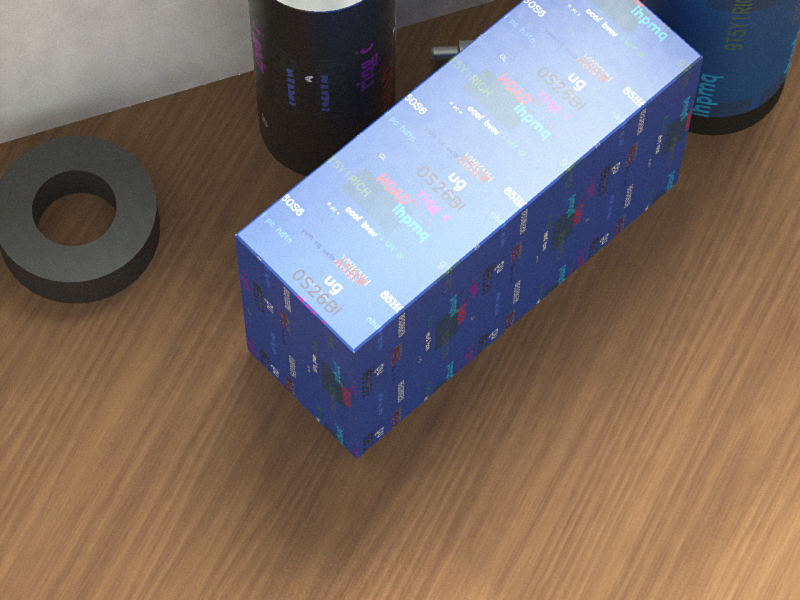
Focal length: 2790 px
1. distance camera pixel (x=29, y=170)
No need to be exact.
The camera is separated from pixel (x=29, y=170) by 106 centimetres.
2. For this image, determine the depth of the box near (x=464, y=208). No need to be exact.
The distance between the lens and the box near (x=464, y=208) is 96 centimetres.
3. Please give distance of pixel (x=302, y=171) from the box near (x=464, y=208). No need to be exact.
A string stretched from pixel (x=302, y=171) to the box near (x=464, y=208) would measure 13 centimetres.
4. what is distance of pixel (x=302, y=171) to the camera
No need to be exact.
Looking through the camera, pixel (x=302, y=171) is about 107 centimetres away.
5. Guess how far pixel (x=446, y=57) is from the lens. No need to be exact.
Pixel (x=446, y=57) sits 109 centimetres from the camera.
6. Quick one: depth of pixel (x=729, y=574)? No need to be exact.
In camera coordinates, pixel (x=729, y=574) has a depth of 101 centimetres.
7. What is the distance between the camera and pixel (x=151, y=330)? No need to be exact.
Pixel (x=151, y=330) sits 105 centimetres from the camera.
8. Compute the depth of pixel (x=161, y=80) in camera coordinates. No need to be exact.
The z-distance from the camera to pixel (x=161, y=80) is 108 centimetres.
